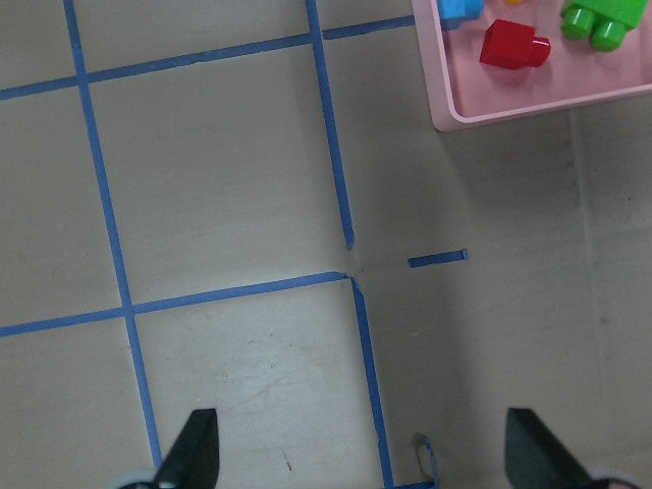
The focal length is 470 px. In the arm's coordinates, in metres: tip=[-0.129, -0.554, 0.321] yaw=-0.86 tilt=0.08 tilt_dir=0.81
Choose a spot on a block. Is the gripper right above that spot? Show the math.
Block: at (512, 46)
Spot straight below the gripper: (346, 292)
Offset right in the image: about 0.156 m
Offset up in the image: about 0.230 m
Image right, in the arm's axes = (cos(yaw), sin(yaw)) = (cos(-0.86), sin(-0.86)) = (0.652, -0.758)
Image up, in the arm's axes = (-sin(yaw), cos(yaw)) = (0.758, 0.652)
Move = offset right * image right + offset up * image up = 0.156 * (0.652, -0.758) + 0.230 * (0.758, 0.652) = (0.276, 0.032) m
Goal = tip + move = (-0.129, -0.554) + (0.276, 0.032) = (0.147, -0.522) m
Distance to move = sqrt(0.276^2 + 0.032^2) = 0.278 m
Lined up (within 0.02 m)? 0.278 >= 0.02, so no
